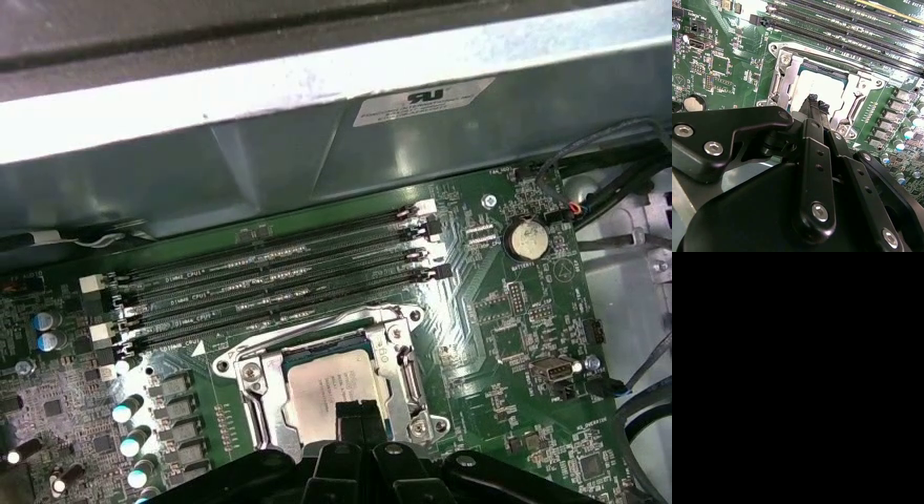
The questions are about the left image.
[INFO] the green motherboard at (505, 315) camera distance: 21 centimetres.
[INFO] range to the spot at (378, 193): 20 centimetres.
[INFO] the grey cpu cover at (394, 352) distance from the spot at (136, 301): 12 centimetres.
